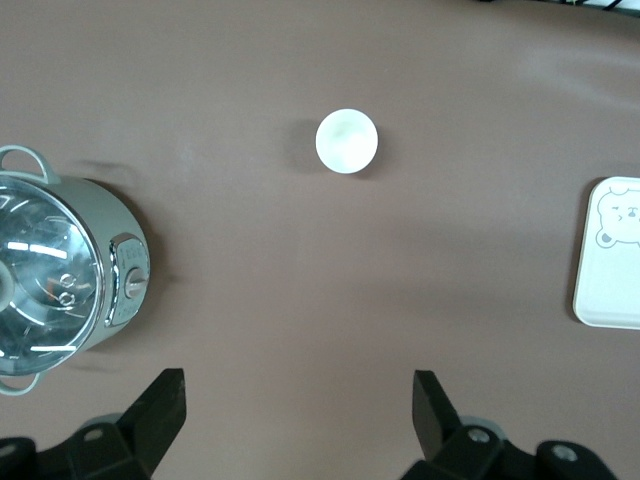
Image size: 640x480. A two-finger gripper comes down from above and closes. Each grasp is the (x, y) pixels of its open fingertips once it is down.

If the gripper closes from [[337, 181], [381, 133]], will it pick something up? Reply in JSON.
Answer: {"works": true}

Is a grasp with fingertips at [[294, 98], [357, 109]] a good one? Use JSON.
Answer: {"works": false, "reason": "finger_hits_object"}

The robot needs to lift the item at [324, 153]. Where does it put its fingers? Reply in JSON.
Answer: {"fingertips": [[313, 136], [376, 155]]}

